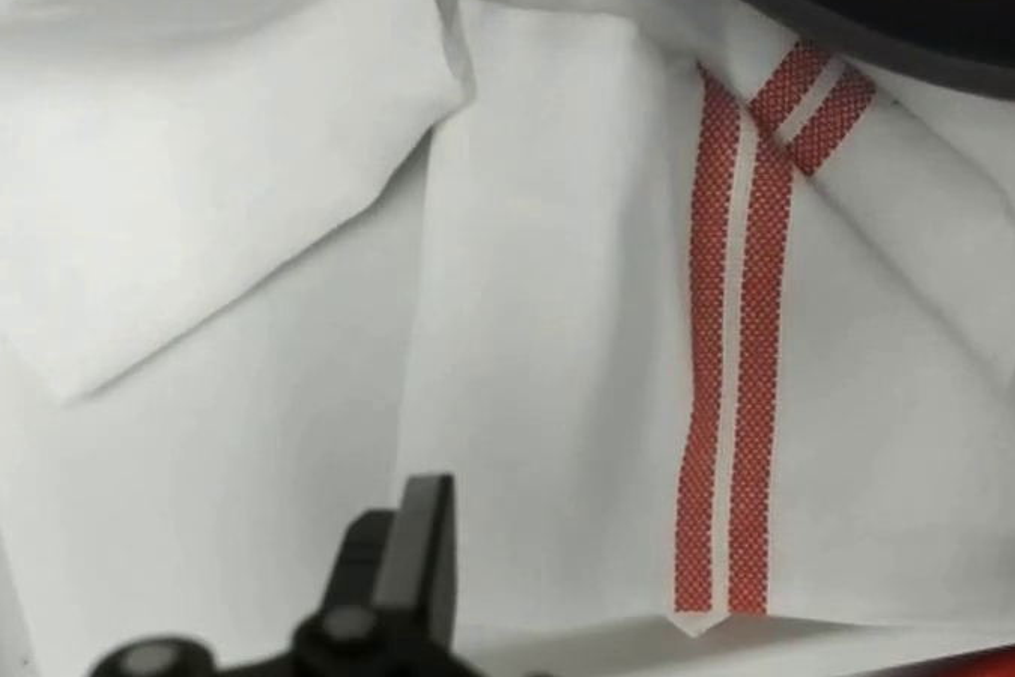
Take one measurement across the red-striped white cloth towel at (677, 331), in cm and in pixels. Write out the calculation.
Actual size ≈ 14.9 cm
Opposite edges: (418, 305), (1011, 366)
Size in the image = sqrt((1011 - 418)^2 + (366 - 305)^2) = 596 px
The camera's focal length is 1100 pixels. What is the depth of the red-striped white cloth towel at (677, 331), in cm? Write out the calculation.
Distance from the camera = focal length * actual size / size in the image = 1100 * 14.9 / 596 = 27.5 cm
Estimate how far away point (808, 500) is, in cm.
26.3
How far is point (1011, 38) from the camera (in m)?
0.246
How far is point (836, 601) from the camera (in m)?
0.269
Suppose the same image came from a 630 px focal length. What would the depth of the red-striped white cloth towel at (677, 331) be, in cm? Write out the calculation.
Distance from the camera = focal length * actual size / size in the image = 630 * 14.9 / 596 = 15.8 cm
